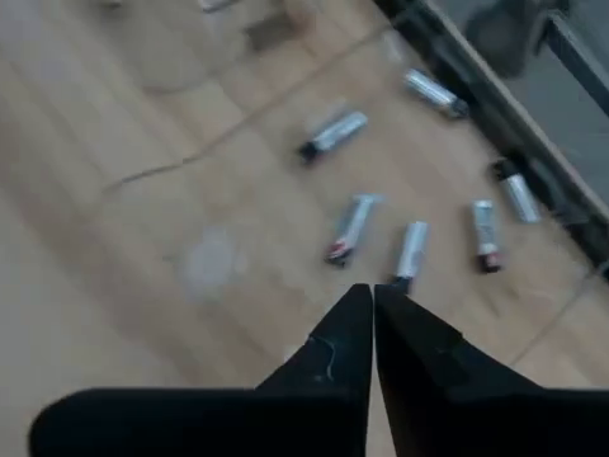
Query: How far is the surface at (97, 146) from where the picture was taken? [cm] Round it. Format: JSON
Result: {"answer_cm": 26}
Query: How far into the scene is the surface at (556, 53), counting from the camera? [cm] Round it. Format: JSON
Result: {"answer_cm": 30}
Query: Work out how far the surface at (74, 225) is from the camera's viewpoint. [cm] Round it. Format: JSON
Result: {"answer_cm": 25}
Query: At what distance from the camera does the surface at (246, 76) appear? [cm] Round it. Format: JSON
Result: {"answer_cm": 28}
